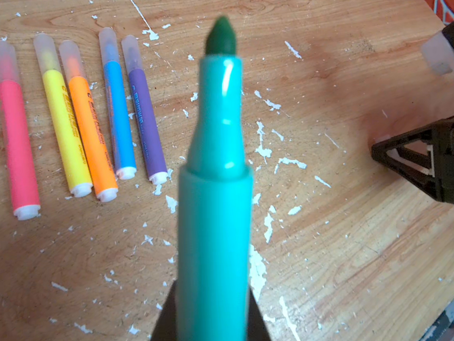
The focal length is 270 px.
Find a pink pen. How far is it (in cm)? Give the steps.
Position in the image: (21, 169)
Opposite edges: (4, 40), (28, 219)
Size in the image = sqrt((28 - 4)^2 + (219 - 40)^2) = 181 px
Real size ≈ 13.5 cm
Depth = focal length * real size / size in the image = 270 * 13.5 / 181 = 20.1 cm
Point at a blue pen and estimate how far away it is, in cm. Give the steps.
Position in the image: (110, 57)
Opposite edges: (106, 27), (127, 179)
Size in the image = sqrt((127 - 106)^2 + (179 - 27)^2) = 153 px
Real size ≈ 13.5 cm
Depth = focal length * real size / size in the image = 270 * 13.5 / 153 = 23.8 cm
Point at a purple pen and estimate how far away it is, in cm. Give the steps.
Position in the image: (139, 89)
Opposite edges: (127, 36), (160, 184)
Size in the image = sqrt((160 - 127)^2 + (184 - 36)^2) = 152 px
Real size ≈ 13.5 cm
Depth = focal length * real size / size in the image = 270 * 13.5 / 152 = 24.0 cm
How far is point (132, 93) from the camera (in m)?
0.24
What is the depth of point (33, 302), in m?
0.17
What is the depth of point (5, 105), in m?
0.20
